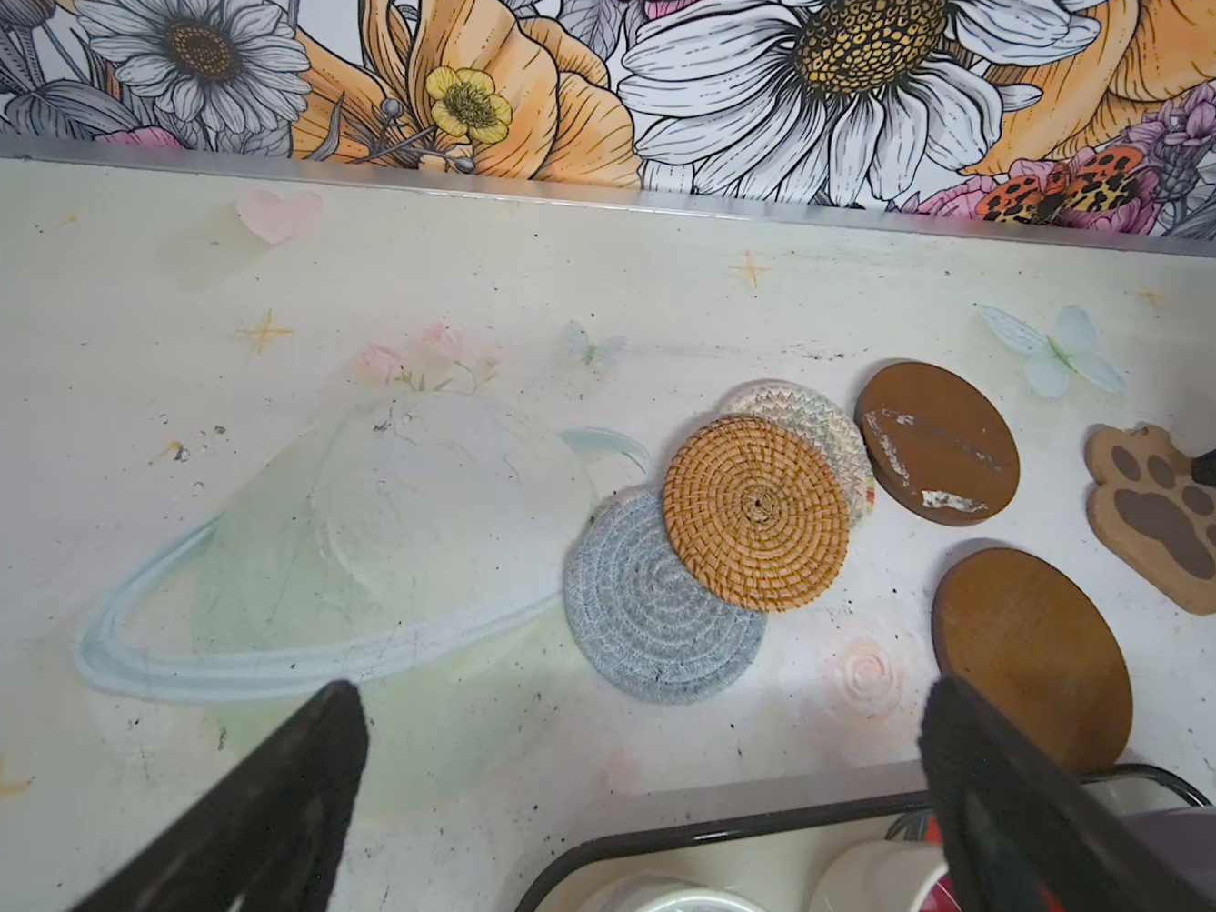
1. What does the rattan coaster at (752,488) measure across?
My estimate is 10.8 cm.
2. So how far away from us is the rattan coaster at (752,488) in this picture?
That's 35.7 cm.
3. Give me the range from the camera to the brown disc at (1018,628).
Its depth is about 34.3 cm.
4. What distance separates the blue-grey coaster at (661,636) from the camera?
I'd estimate 31.2 cm.
